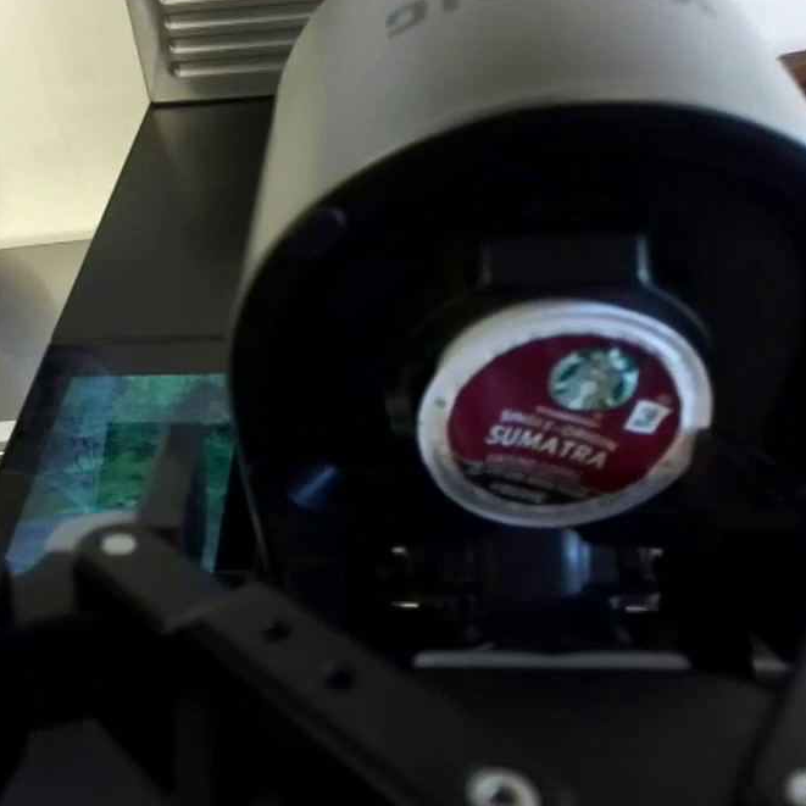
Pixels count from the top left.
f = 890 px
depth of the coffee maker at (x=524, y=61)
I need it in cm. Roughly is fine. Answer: 14 cm.
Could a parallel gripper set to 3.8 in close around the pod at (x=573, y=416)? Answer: yes
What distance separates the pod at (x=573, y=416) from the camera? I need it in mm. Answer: Close to 157 mm.
